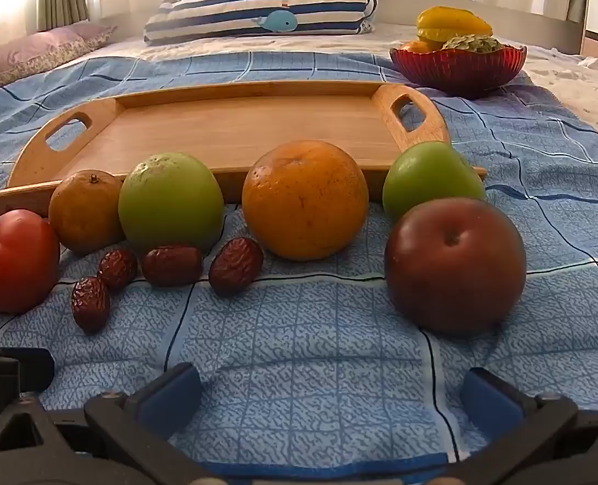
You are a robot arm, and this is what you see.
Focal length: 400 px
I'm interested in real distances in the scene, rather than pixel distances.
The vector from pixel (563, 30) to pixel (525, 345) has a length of 74.6 in.
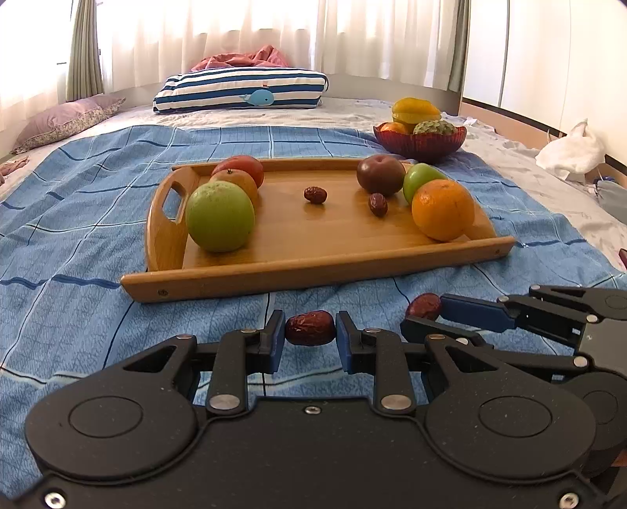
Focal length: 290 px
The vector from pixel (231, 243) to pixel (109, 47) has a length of 72.5 in.
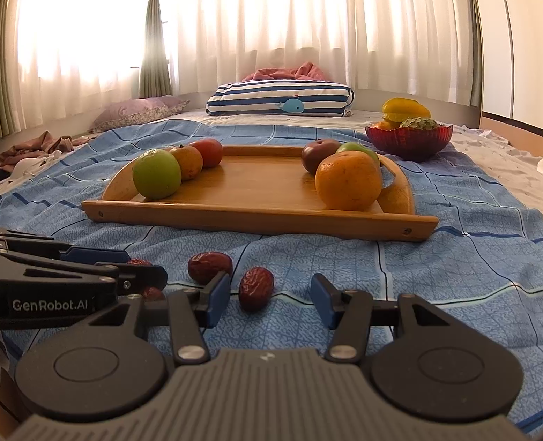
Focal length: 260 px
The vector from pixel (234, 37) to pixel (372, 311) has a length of 74.8 in.
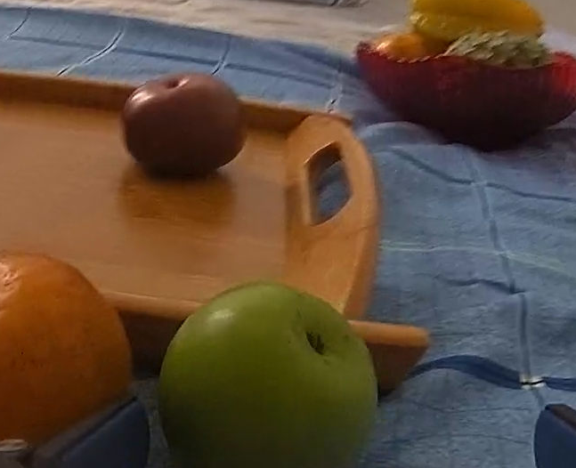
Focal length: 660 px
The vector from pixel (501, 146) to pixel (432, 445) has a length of 15.3 in.
